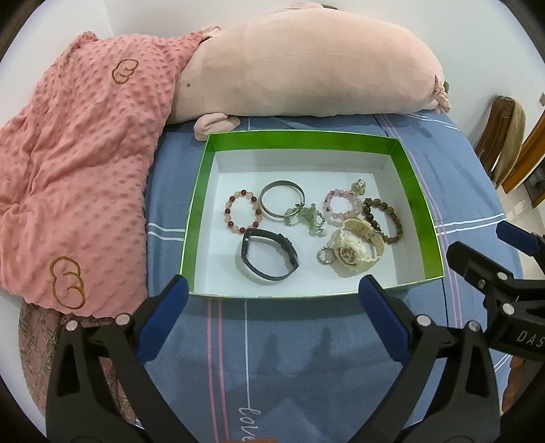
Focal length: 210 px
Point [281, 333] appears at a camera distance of 21.5 cm.
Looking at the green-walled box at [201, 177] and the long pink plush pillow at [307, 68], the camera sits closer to the green-walled box.
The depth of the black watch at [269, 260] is 25.3 cm.
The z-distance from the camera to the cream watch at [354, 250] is 21.4 cm.
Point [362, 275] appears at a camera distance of 23.9 cm.
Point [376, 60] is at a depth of 26.1 cm.
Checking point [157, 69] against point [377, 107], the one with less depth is point [157, 69].
